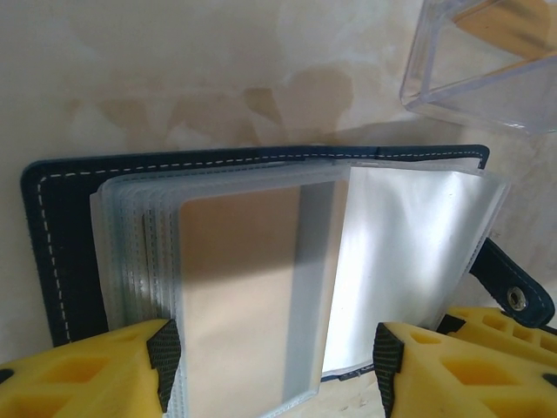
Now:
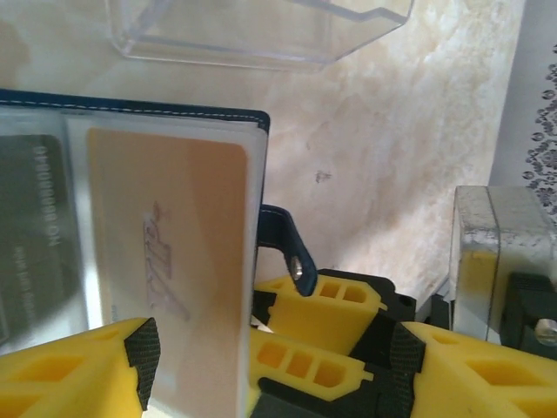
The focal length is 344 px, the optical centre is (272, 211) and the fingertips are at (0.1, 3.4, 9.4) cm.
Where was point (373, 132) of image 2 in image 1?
[547, 201]
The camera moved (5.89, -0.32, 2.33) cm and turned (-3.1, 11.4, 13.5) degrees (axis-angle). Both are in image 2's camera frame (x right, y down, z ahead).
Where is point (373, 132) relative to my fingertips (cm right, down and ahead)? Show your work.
Match in image 1: (547, 201)
Lens distortion: small
With the camera's turn undone = (547, 201) rotated by (3.1, -11.4, -13.5) degrees = (441, 135)
Disparity in x = 441 - 373 = 68 px
Pixels from centre = 441 - 272 = 169 px
Depth = (focal length * move right - pixels from centre * move ahead) / disparity = (344 * 5.89 - 169 * 2.33) / 68 = (2026.16 - 393.77) / 68 = 1632.39 / 68 = 24.0 cm
Right of the camera = (x - centre x) * depth / focal length = (373 - 272) * 24.0 / 344 = 7.0 cm
Down from the camera = (y - centre y) * depth / focal length = (132 - 211) * 24.0 / 344 = -5.5 cm
Offset = (right, down, depth) - fingertips = (7.0, -5.5, 24.0) - (0.1, 3.4, 9.4) = (6.9, -8.9, 14.6) cm
Between the fingers? no
